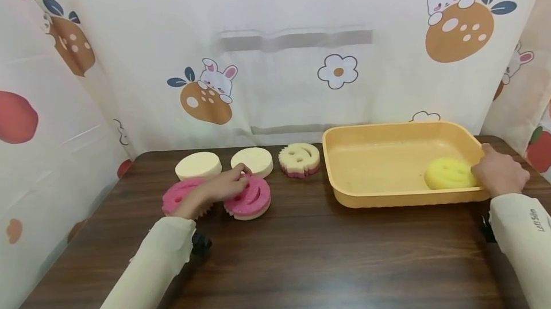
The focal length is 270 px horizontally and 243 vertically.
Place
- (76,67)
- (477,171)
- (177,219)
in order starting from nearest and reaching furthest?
(177,219) < (477,171) < (76,67)

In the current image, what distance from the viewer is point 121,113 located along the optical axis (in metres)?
0.69

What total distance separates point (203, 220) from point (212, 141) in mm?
252

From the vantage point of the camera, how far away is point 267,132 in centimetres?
70.6

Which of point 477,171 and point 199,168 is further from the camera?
point 199,168

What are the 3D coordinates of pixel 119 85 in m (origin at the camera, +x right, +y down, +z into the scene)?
(-0.358, -0.178, 0.643)

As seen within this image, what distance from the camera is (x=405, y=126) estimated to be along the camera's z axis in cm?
65.6

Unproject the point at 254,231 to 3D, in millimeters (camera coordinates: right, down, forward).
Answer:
(-39, 166, 543)

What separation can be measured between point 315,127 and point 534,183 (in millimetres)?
507

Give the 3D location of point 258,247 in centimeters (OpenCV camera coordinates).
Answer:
(-2.9, 18.8, 51.2)

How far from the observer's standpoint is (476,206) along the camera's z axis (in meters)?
0.50

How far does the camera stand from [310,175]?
0.64 meters

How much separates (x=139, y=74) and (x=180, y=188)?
0.30 metres

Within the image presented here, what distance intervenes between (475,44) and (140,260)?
737mm

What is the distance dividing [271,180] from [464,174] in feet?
1.39

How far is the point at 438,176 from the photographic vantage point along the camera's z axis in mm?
544

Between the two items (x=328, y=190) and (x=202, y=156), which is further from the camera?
(x=202, y=156)

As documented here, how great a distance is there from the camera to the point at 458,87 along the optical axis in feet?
1.87

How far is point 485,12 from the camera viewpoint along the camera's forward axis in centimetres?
45.7

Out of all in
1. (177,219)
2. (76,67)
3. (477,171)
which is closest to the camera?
(177,219)

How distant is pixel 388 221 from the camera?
1.720ft

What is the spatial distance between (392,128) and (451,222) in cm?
27.9

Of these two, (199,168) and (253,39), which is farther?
(199,168)
